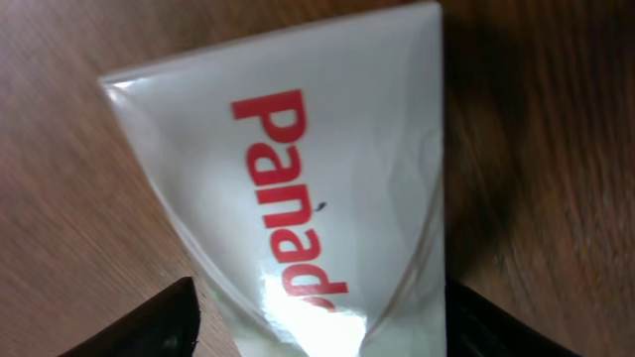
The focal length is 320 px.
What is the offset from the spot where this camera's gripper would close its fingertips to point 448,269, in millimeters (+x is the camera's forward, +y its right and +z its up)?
(1, 40, 7)

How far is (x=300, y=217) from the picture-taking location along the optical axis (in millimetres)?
62

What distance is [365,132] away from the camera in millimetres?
56

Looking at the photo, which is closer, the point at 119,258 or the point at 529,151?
the point at 529,151

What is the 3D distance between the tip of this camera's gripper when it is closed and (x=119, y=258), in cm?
6.7

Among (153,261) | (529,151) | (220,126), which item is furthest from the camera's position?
(153,261)

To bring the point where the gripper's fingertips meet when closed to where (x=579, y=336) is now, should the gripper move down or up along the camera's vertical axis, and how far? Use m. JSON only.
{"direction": "down", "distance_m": 0.019}

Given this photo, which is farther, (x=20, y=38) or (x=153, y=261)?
(x=153, y=261)

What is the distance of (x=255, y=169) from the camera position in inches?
2.34

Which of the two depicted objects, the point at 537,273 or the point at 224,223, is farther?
the point at 537,273

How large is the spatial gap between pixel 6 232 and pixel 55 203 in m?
0.024

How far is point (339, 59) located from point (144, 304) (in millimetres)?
70

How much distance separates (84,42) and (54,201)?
0.170ft

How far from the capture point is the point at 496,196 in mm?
85

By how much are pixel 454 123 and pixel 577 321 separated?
84 millimetres

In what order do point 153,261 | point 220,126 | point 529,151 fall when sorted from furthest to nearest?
1. point 153,261
2. point 529,151
3. point 220,126

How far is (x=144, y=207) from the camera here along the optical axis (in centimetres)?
9.6

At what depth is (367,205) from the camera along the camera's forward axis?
0.061 metres

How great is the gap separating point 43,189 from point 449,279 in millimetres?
122

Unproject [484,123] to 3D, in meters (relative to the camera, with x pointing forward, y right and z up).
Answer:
(0.077, 0.039, 0.013)

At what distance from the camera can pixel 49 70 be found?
0.261 feet

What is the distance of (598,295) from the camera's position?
0.321 ft

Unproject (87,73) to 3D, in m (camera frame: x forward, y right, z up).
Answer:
(0.079, -0.058, 0.026)

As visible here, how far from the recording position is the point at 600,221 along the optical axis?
0.086m

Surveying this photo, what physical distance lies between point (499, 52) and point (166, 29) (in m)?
0.075

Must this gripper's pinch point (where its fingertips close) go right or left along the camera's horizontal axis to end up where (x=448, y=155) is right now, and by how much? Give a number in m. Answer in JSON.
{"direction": "right", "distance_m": 0.033}

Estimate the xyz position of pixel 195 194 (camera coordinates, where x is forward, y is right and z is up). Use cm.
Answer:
(6.3, -2.4, -0.3)
